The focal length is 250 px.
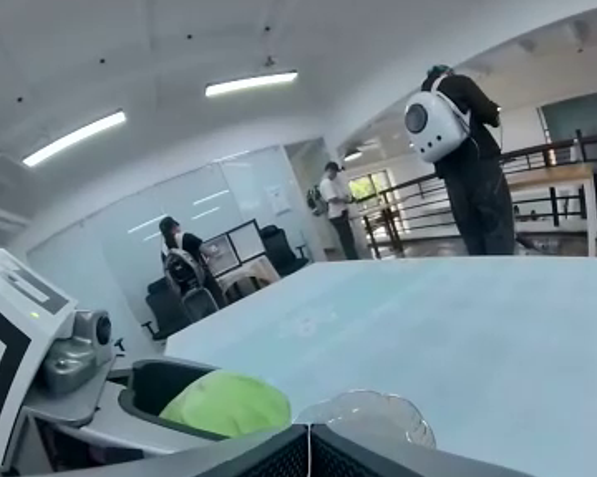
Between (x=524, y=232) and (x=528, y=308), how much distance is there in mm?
2939

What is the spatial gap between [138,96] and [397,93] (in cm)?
346.7

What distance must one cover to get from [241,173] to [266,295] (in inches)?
126.34

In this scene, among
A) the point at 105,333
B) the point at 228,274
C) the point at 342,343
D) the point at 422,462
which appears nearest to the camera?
the point at 422,462

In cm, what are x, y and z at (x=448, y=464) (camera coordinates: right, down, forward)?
(4.8, 7.0, 5.1)

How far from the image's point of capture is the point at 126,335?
9.723 feet

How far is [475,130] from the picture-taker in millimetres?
1231

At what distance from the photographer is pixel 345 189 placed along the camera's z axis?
3.385 meters

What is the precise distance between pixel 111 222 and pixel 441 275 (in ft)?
12.767

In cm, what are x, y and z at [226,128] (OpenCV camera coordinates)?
(-108.4, -169.0, 378.3)

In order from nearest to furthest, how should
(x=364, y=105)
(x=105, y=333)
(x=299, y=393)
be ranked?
(x=105, y=333)
(x=299, y=393)
(x=364, y=105)

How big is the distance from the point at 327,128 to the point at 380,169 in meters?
1.302

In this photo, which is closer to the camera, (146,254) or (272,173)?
(146,254)

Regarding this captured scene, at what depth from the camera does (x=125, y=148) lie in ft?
10.596

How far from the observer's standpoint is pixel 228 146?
3788 mm

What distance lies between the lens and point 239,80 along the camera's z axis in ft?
9.491

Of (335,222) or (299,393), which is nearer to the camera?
(299,393)

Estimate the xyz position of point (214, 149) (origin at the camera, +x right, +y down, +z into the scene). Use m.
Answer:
(-1.228, -1.335, 3.709)

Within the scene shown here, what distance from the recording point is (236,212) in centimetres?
377.8

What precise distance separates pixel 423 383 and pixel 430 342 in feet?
0.293

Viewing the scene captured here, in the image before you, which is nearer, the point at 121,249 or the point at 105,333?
the point at 105,333

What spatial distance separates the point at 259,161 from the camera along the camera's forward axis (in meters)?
3.986

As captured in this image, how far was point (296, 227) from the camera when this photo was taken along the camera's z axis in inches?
161.55
